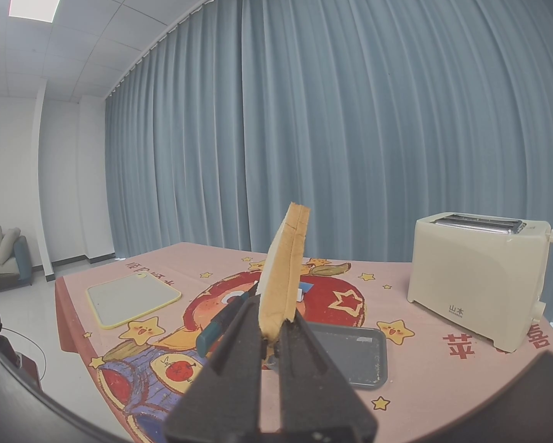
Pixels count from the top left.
The picture puts the spot at (319, 192) at a depth of 1.1 meters.
Out of the spot at (196, 186) and the spot at (283, 169), closest to the camera is the spot at (283, 169).
The camera sees the spot at (177, 231) at a depth of 1.8 meters.
